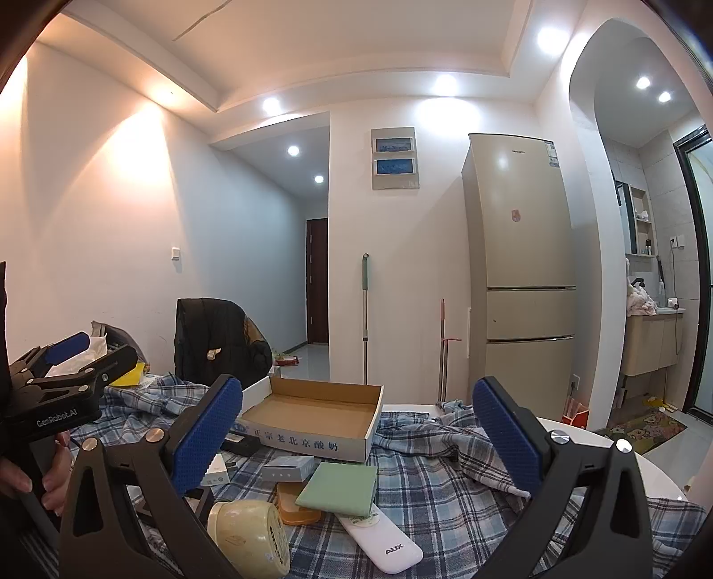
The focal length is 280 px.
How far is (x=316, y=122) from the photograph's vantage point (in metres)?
2.01

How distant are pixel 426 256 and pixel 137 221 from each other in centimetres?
205.8

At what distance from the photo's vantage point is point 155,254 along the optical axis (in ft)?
5.46

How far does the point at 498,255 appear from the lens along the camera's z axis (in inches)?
45.76

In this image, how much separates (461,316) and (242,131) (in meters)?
2.40

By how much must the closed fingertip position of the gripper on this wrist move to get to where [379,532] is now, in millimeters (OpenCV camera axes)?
(20, 169, 45)

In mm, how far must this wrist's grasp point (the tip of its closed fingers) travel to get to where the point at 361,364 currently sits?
1728

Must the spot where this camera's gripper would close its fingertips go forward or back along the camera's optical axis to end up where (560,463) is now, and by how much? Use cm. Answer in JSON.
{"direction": "back", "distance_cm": 8.0}

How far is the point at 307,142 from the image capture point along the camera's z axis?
2.46 metres

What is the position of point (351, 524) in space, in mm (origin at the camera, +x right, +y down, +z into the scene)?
(-3, 206, 185)

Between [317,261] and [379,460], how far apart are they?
14.580 feet

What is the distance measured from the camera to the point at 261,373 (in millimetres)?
1548

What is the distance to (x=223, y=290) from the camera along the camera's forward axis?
2553 mm

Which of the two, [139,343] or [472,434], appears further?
[139,343]

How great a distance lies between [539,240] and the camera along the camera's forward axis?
1099 mm

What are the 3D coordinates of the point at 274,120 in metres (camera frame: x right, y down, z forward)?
(-0.708, -1.546, 1.955)

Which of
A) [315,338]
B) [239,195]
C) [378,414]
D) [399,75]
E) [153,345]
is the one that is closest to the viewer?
[378,414]

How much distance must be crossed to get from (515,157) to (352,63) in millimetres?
1314

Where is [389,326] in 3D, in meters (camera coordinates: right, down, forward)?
(0.220, 0.189, 1.764)

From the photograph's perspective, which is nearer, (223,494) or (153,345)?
(223,494)

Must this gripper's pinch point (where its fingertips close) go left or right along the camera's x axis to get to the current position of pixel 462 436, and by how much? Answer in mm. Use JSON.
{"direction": "right", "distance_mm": 130}

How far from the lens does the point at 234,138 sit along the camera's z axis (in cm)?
210.4

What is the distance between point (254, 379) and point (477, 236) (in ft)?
5.01

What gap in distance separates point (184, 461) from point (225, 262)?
2.85 m

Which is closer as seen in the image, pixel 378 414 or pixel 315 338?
pixel 378 414

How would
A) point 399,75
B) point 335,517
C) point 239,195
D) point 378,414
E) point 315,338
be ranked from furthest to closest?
point 315,338, point 239,195, point 399,75, point 378,414, point 335,517

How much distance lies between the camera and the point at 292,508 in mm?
201
